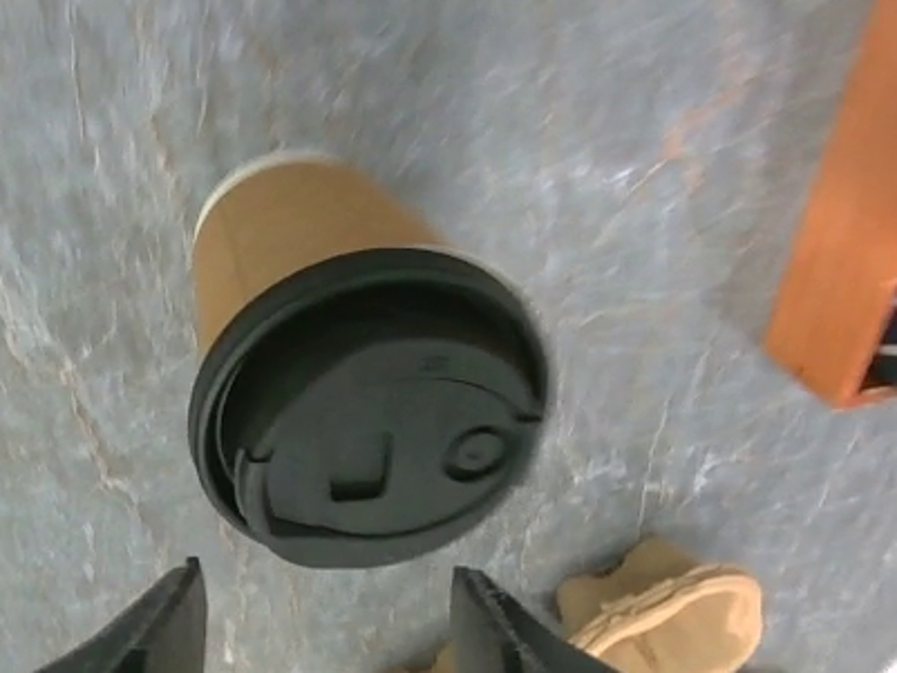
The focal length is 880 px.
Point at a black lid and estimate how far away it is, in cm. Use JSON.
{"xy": [370, 401], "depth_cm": 18.8}
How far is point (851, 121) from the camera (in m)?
0.305
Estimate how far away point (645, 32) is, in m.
0.270
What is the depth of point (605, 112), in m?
0.284
